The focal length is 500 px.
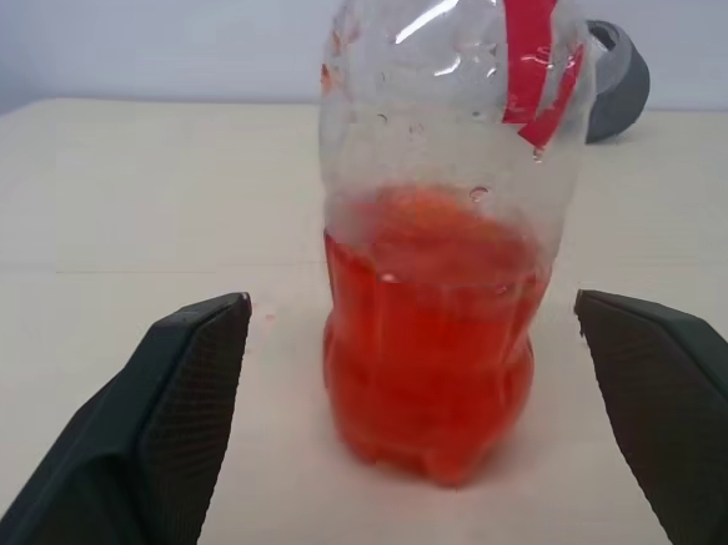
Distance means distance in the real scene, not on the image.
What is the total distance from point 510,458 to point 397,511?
0.131ft

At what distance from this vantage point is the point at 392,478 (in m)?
0.148

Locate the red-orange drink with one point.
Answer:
(428,339)

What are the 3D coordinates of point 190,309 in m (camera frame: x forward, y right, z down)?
(0.088, -0.031, 0.007)

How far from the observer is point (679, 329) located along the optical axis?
73mm

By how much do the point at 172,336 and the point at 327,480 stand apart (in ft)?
0.298

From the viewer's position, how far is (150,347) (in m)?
0.072

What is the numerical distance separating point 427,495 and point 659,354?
3.61 inches

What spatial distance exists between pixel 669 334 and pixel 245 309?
0.075m

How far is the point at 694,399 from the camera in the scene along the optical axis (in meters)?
0.065

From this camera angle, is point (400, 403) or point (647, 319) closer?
point (647, 319)

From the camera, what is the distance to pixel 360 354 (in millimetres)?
136

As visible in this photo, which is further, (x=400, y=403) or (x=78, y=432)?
(x=400, y=403)

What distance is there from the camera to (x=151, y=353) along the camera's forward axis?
7.0 cm

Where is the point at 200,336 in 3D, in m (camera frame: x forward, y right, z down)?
(0.076, -0.025, 0.010)

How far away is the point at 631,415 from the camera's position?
0.263 feet

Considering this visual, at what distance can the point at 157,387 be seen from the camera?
0.064 m
